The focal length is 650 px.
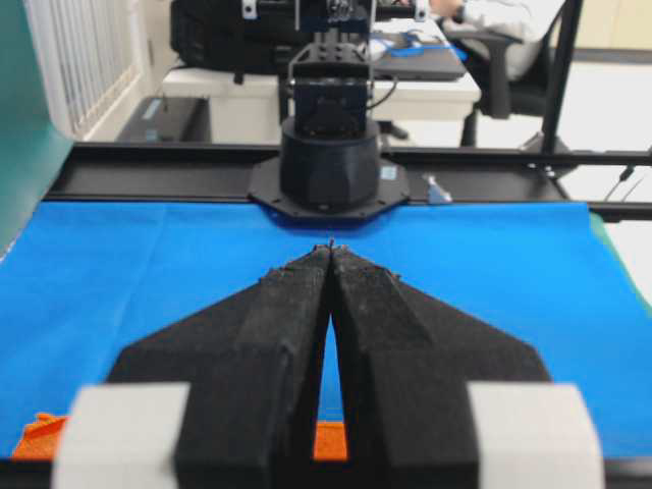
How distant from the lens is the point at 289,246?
761 mm

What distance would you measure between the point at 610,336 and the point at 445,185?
13.96 inches

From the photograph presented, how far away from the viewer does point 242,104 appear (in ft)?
5.109

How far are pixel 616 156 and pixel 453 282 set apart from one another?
0.438 metres

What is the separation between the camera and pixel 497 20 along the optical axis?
206.7cm

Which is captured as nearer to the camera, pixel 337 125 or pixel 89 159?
pixel 337 125

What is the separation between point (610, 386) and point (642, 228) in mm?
324

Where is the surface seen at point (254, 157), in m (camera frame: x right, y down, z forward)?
(-0.091, -0.126, 0.982)

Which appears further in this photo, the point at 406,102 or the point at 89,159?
the point at 406,102

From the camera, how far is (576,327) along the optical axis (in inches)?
24.42

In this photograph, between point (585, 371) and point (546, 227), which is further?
point (546, 227)

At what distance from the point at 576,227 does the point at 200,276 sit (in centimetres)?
46.1

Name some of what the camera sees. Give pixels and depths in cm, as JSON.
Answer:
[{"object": "towel", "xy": [41, 437], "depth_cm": 49.9}]

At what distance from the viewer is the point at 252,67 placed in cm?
155.3

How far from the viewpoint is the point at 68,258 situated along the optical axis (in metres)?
0.736

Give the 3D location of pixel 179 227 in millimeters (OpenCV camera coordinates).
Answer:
(-166, -16, 800)

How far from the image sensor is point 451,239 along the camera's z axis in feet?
2.537

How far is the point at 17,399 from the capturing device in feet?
1.752
